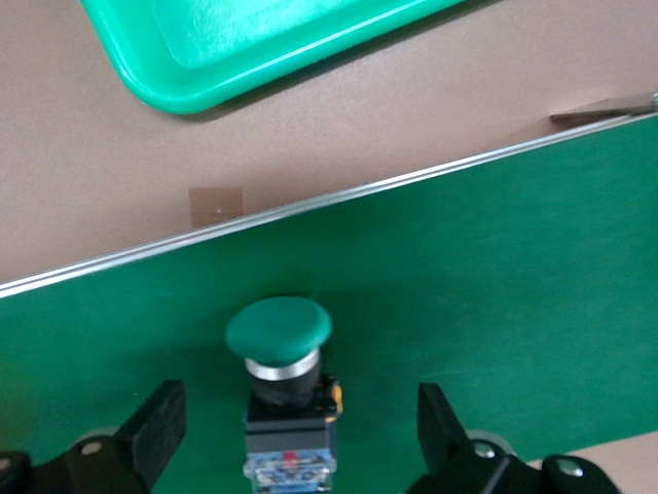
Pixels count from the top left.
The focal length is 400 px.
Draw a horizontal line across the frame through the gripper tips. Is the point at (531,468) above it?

no

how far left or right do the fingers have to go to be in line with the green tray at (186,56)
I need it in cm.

left 6.1

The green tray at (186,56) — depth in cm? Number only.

19.7

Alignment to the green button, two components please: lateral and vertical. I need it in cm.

left 1.0, up 3.2

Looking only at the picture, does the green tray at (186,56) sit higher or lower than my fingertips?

higher

